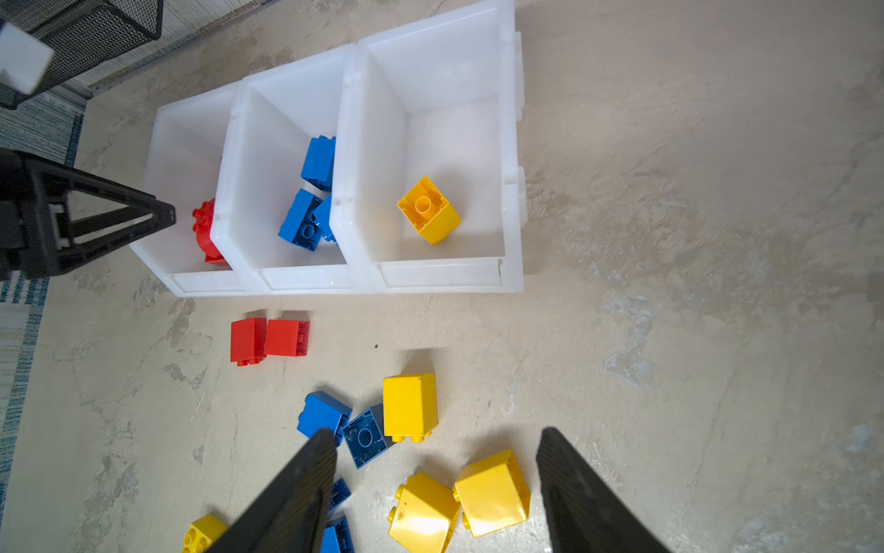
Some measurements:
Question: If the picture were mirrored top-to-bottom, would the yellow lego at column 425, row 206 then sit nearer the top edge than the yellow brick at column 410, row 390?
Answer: no

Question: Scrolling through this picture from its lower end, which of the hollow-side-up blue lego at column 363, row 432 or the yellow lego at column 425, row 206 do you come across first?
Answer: the hollow-side-up blue lego

